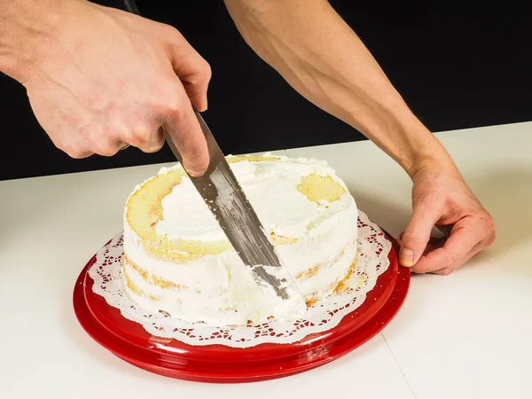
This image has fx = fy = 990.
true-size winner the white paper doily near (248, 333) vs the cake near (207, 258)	the white paper doily
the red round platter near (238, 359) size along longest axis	291 millimetres
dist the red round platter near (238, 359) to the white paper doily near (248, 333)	37 millimetres
